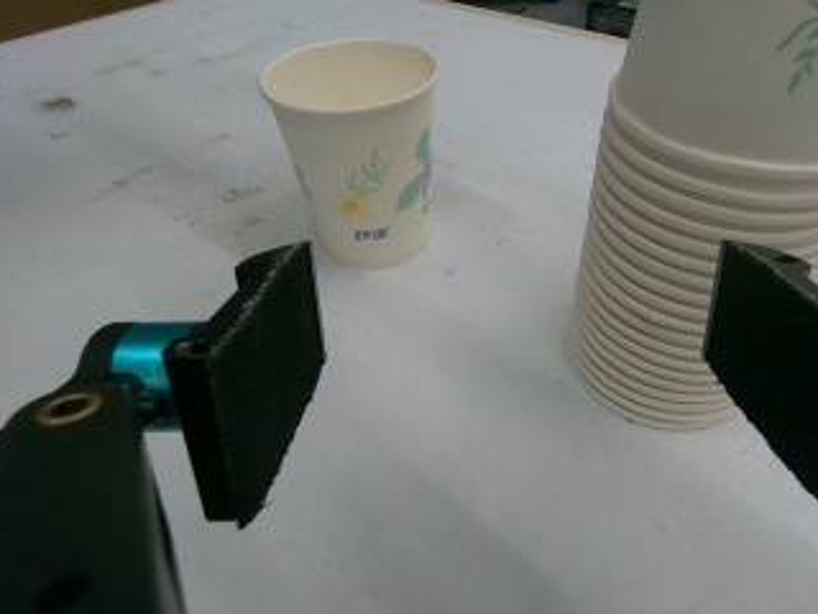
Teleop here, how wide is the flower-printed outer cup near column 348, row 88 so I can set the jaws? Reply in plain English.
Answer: About 56 millimetres.
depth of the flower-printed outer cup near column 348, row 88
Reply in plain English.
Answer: It's 251 millimetres away.
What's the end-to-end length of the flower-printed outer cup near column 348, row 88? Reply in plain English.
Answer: Somewhere around 97 millimetres.
